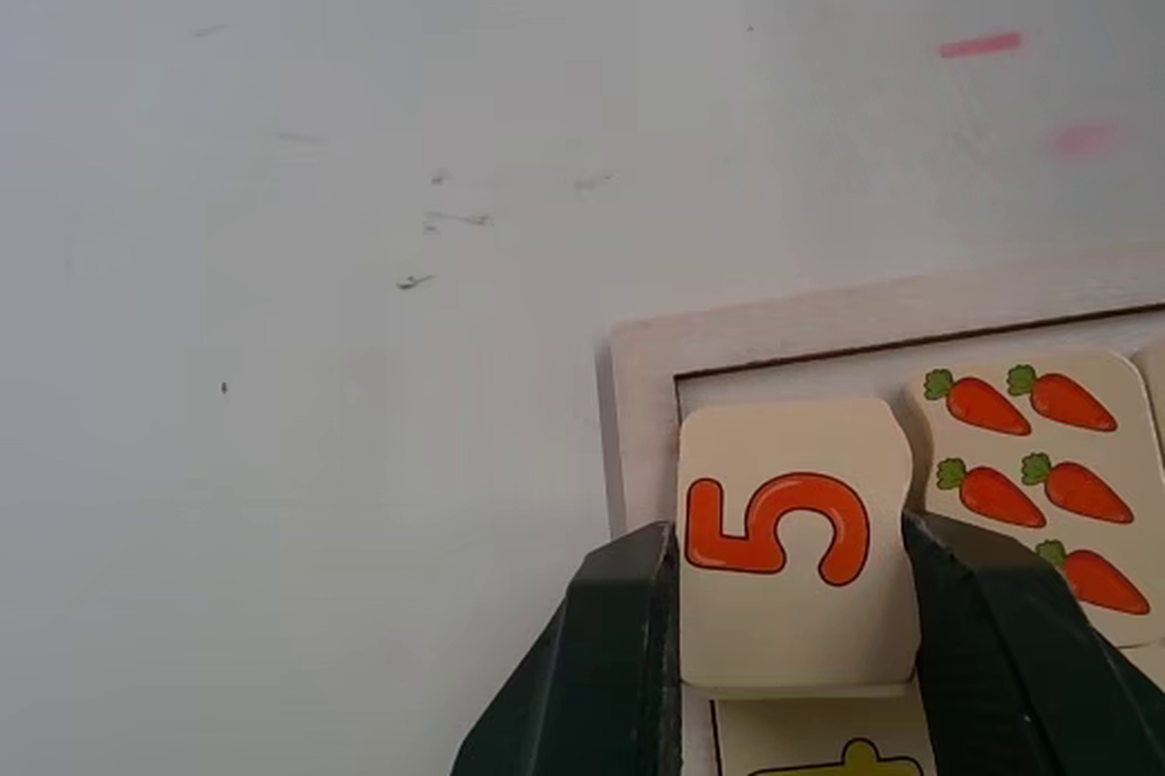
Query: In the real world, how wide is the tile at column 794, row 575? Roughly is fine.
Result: 1 inch or so.
